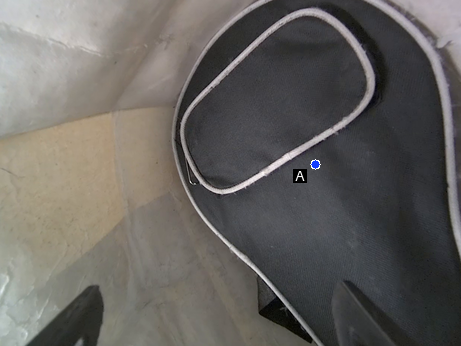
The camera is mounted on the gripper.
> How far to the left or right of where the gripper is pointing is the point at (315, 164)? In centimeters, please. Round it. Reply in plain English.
8cm to the right or so.
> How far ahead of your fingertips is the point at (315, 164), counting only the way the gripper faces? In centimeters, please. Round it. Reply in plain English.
It's 10cm.
